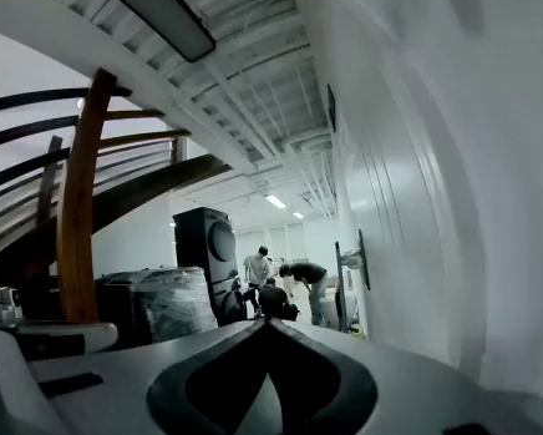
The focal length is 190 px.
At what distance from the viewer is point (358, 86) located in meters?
0.412

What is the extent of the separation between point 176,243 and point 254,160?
1514 mm

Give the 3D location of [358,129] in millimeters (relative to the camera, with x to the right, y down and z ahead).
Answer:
(278, -287, 546)

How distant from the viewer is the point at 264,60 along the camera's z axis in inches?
42.73

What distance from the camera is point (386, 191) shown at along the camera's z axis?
42.4 cm

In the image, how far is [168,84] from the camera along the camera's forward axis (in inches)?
48.72

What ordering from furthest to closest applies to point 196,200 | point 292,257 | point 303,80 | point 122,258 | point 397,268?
point 292,257 → point 196,200 → point 122,258 → point 303,80 → point 397,268

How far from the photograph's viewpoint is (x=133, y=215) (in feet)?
7.691

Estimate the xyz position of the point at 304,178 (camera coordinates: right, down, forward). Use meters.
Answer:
(0.552, -0.650, 3.094)

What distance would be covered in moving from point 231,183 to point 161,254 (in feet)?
5.906

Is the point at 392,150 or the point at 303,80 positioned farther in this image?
the point at 303,80

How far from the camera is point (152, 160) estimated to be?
9.124 ft

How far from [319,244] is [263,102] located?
4624 mm

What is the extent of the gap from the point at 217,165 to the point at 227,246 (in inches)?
39.19

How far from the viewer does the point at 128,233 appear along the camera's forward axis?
2207 millimetres

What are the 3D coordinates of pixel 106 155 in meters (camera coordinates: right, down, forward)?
(-2.220, -0.862, 1.989)

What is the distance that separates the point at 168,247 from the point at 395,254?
3168 mm

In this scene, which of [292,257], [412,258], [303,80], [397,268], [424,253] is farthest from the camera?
[292,257]

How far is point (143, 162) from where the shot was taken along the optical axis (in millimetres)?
2603

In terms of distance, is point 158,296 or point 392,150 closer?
point 392,150

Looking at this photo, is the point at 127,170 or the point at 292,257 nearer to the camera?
the point at 127,170

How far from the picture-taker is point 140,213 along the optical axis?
8.039 ft

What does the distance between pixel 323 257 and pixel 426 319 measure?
18.105 feet
